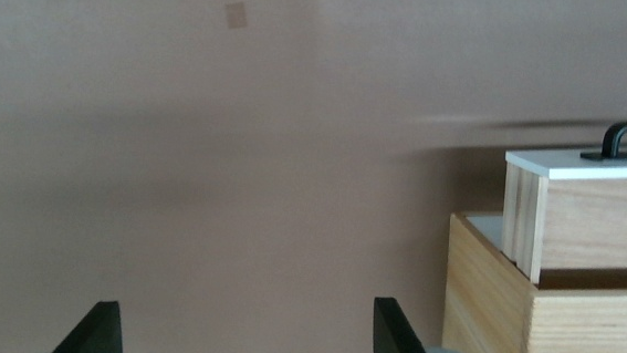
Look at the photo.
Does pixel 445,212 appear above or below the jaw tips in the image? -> above
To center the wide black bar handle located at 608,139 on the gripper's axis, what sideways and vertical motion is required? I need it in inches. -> right 12.4 inches, up 1.9 inches
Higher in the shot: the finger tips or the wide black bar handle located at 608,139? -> the wide black bar handle located at 608,139
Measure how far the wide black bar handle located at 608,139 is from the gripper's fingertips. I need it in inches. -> approx. 15.5 inches
